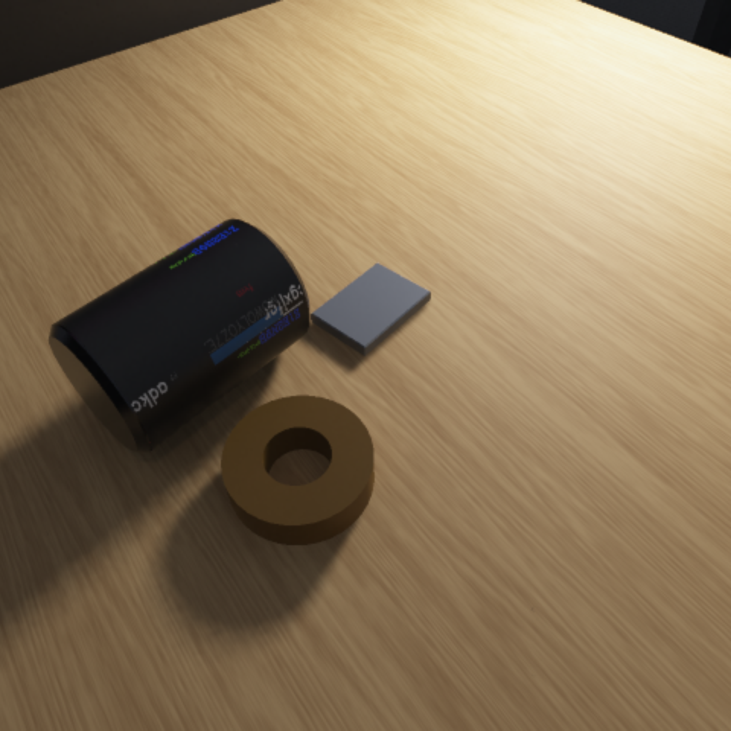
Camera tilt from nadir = 41 deg
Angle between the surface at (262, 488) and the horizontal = 0 deg
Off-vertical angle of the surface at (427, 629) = 90 deg
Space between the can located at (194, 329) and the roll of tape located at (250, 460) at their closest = 1.6 centimeters
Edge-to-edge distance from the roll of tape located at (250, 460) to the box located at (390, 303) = 4.7 centimeters
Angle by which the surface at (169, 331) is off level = 37 deg
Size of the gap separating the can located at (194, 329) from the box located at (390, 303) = 1.5 centimeters
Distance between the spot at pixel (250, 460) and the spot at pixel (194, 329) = 6.5 centimeters
